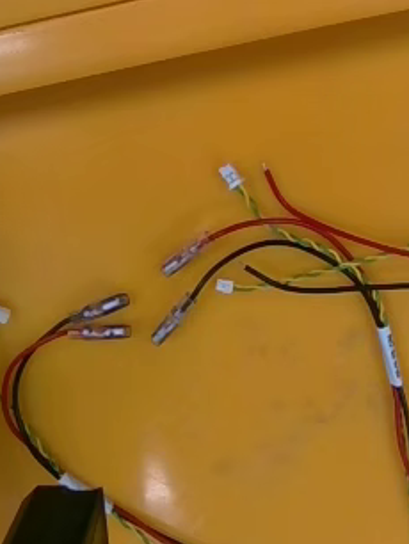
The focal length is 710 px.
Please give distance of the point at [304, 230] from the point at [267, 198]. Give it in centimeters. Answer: 1.7
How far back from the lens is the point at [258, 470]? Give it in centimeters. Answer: 28.5
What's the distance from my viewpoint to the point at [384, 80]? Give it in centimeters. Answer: 21.9
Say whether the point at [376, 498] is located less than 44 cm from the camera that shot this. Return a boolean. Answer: True
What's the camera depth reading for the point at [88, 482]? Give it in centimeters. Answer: 29.8
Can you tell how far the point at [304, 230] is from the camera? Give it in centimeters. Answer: 24.3
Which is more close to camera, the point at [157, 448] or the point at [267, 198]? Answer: point at [267, 198]
